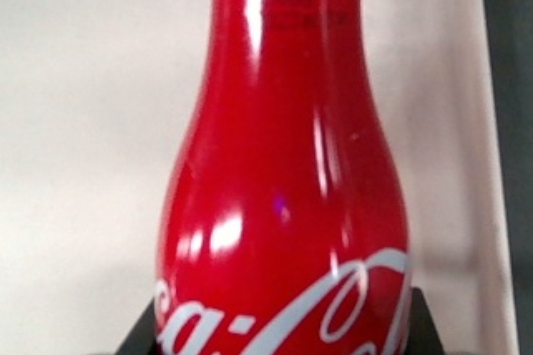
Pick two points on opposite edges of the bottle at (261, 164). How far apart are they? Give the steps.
Physical span ≈ 3.9 cm
Edge pixels: (176, 164), (392, 164)
Apparent span = 392 - 176 = 216 px
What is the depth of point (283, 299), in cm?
10.5
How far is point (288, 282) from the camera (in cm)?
10.4
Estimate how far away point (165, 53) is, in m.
0.203
